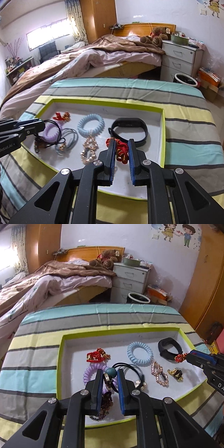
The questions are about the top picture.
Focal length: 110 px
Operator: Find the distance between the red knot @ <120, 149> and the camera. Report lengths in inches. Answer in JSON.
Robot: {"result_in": 4.7}
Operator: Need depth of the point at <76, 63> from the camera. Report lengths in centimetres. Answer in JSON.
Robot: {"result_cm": 65.0}
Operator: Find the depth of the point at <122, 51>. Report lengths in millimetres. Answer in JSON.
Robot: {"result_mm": 892}
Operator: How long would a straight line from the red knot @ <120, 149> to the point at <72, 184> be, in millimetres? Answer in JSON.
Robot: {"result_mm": 71}
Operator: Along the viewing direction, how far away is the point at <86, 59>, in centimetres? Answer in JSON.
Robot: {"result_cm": 68.5}
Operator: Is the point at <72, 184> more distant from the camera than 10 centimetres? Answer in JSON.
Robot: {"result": false}
